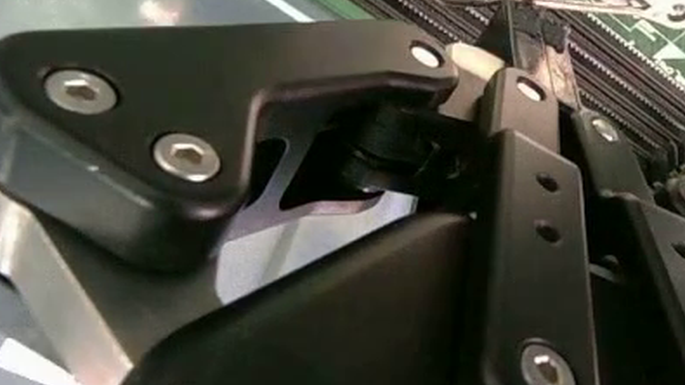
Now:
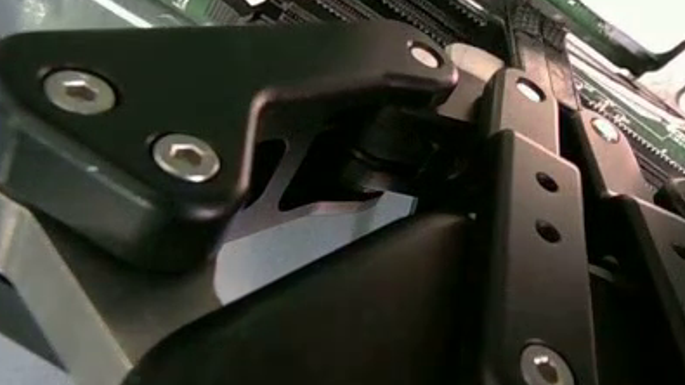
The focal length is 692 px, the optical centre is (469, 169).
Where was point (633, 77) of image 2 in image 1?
out of view
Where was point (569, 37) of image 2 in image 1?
out of view
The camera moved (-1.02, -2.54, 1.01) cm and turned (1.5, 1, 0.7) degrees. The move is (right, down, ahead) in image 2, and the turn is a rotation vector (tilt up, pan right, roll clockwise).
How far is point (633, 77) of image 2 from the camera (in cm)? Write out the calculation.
In image 1: out of view, so can't triangulate
Depth by eye ≈ 15.8 cm
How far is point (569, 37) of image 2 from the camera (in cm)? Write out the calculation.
In image 1: out of view, so can't triangulate
Depth by eye ≈ 15.3 cm
